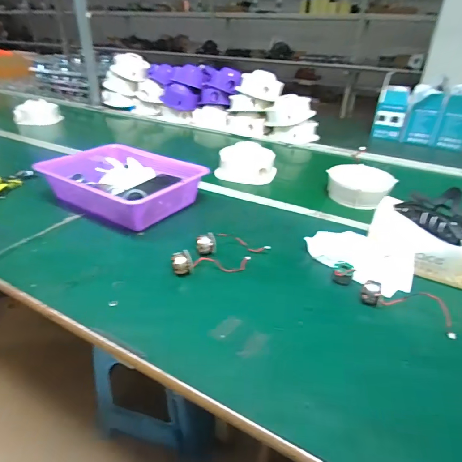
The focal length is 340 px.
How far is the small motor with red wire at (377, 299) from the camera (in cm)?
40.2
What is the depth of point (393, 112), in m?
1.074
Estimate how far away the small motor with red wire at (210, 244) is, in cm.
51.5
